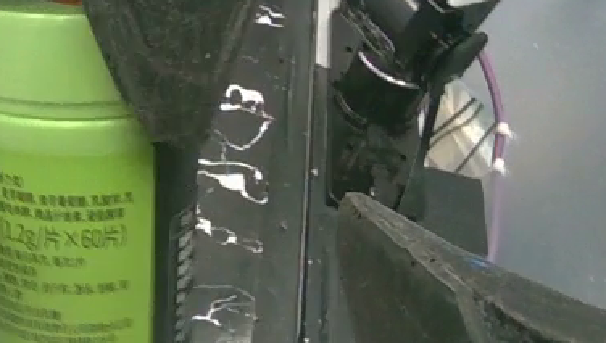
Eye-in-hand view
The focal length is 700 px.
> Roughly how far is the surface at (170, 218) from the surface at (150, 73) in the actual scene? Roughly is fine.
3cm
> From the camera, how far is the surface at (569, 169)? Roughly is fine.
59cm
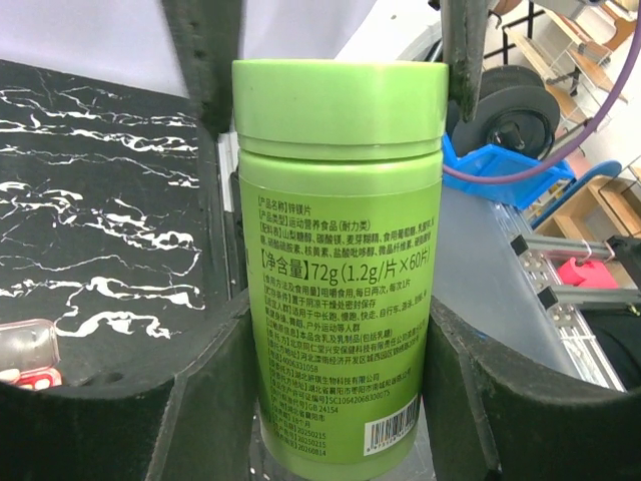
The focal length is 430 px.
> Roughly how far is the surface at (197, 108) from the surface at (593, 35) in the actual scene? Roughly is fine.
272cm
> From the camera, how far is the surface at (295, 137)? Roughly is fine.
8cm
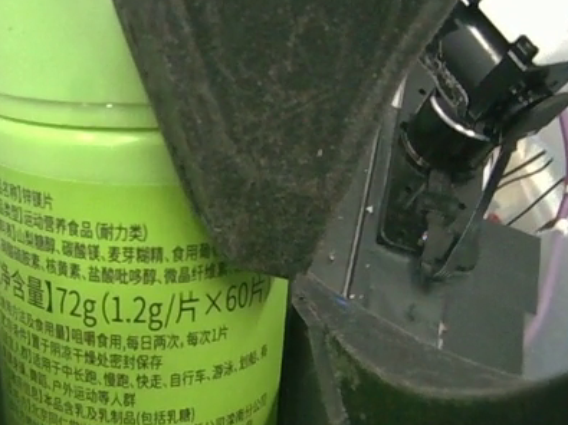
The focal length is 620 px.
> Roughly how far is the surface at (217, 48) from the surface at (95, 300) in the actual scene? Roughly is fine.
4cm
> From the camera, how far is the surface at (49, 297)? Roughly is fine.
8cm
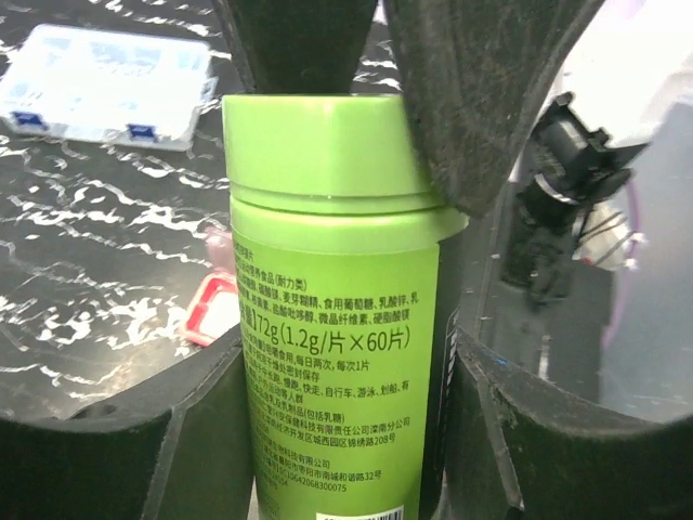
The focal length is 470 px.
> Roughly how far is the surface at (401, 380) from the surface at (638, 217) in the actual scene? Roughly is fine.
54cm
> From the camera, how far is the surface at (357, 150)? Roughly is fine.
7cm
